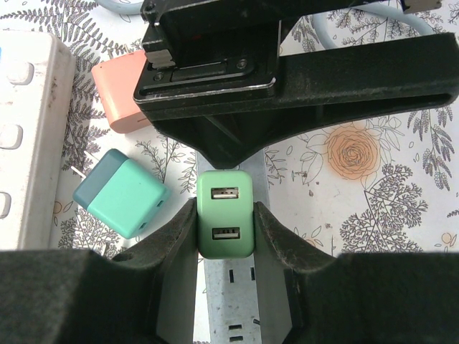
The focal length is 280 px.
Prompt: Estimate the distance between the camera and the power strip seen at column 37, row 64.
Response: 0.179 m

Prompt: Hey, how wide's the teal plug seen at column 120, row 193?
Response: 0.048 m

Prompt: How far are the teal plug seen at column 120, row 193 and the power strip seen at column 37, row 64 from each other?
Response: 0.099 m

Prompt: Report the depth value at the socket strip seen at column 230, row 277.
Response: 0.167 m

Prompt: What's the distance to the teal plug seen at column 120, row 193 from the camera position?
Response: 0.172 m

